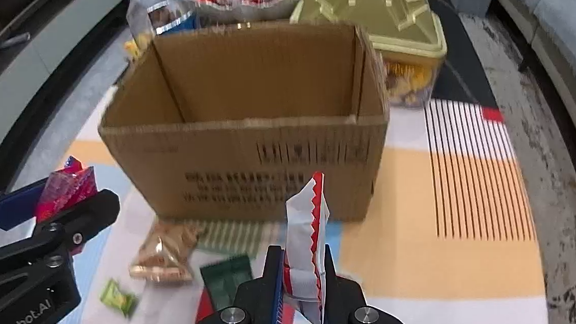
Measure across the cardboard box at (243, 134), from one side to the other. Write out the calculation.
Real size ≈ 20.0 cm
Edge pixels: (243, 26), (243, 219)
Apparent size = 219 - 26 = 193 px
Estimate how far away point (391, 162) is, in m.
0.375
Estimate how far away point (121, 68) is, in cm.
127.8
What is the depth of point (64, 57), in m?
1.091
